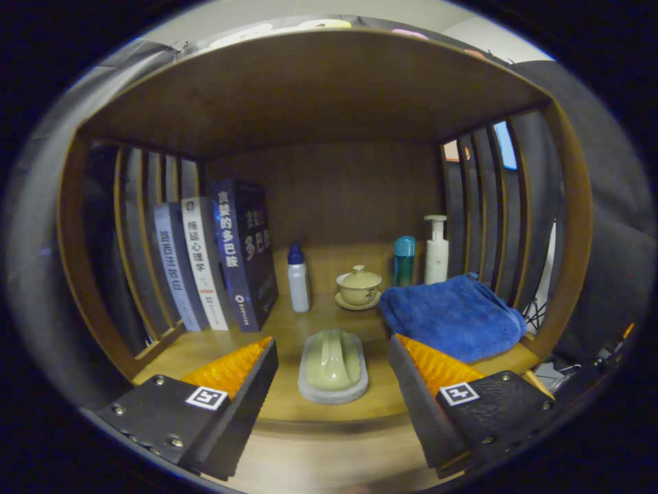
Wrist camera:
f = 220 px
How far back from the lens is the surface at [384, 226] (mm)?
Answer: 458
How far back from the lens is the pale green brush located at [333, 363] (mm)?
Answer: 185
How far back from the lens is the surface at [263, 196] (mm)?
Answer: 429
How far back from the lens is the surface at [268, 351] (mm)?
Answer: 119
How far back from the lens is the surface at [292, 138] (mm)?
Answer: 381
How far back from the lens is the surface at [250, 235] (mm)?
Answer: 343
